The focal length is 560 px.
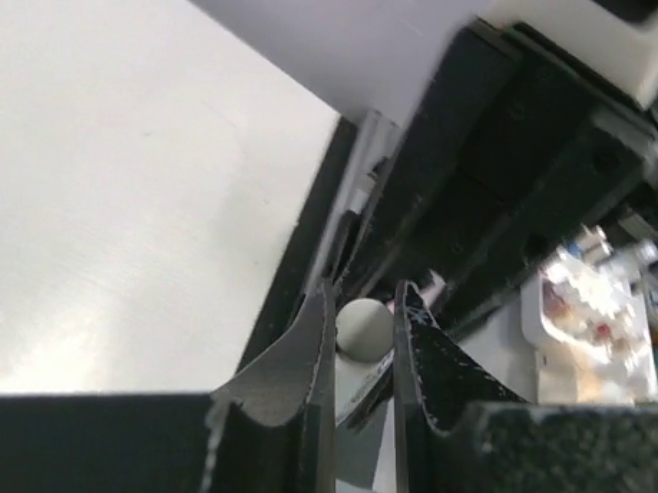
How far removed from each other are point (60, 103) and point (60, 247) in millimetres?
148

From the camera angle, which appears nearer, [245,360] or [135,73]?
[245,360]

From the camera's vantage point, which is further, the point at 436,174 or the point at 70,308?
the point at 70,308

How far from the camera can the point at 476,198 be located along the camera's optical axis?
0.669 feet

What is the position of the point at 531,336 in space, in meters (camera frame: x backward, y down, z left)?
(-0.771, 0.125, -0.284)

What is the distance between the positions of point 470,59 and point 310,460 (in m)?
0.139

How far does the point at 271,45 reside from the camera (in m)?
0.780

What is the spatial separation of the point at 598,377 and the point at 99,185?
0.629 meters

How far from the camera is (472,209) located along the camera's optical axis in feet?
0.680

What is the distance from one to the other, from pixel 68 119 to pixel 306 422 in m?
0.548

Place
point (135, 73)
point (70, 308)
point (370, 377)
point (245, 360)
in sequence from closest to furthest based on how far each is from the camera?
point (370, 377) → point (70, 308) → point (245, 360) → point (135, 73)

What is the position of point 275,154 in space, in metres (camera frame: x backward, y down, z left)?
(-0.670, -0.110, 0.062)

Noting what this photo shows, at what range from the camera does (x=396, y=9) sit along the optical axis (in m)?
0.695

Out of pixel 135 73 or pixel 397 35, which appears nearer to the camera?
pixel 135 73

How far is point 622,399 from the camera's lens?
702mm

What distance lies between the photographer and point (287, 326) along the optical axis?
0.577m

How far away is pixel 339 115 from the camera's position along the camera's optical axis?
2.525 feet

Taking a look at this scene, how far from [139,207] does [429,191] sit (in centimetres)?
41.6

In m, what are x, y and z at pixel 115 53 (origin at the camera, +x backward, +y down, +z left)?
(-0.603, -0.203, 0.224)

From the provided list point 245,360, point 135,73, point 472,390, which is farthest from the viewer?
point 135,73

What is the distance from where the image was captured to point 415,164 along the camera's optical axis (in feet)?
0.602

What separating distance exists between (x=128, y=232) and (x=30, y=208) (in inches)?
3.12

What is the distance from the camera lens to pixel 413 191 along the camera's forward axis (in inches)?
7.25
